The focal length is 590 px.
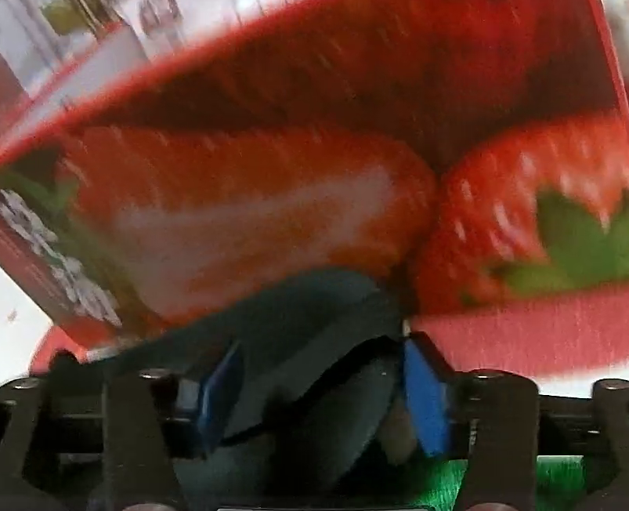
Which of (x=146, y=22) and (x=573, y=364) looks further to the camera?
(x=146, y=22)

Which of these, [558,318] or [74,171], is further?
[74,171]

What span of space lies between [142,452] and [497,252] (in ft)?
0.439

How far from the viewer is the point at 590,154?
5.67 inches

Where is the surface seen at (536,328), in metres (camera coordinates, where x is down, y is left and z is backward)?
(0.025, -0.074, -0.185)

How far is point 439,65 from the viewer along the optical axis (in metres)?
0.138

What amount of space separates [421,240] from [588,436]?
0.341 feet

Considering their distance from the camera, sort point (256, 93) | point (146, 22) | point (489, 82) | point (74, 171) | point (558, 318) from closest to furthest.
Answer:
point (489, 82), point (256, 93), point (558, 318), point (74, 171), point (146, 22)

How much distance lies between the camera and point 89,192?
213 mm

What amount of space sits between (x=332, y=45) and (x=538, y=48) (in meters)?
0.052

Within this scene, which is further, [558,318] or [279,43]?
[558,318]

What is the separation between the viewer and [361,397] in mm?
146

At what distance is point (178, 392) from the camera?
10.6 cm

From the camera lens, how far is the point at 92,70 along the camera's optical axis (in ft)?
1.163

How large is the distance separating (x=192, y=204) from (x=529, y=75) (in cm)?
12.0

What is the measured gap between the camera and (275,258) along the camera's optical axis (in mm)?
210

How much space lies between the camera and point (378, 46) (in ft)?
0.456

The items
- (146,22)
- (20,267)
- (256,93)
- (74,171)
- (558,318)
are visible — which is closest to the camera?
(256,93)

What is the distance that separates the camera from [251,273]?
0.220 metres

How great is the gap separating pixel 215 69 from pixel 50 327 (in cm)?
28.6

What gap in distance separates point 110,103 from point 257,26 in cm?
6.2

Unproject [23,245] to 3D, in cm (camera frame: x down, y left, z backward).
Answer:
(-0.3, 14.0, -25.8)

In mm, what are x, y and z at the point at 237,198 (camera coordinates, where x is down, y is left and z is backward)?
(-19, 25, -192)
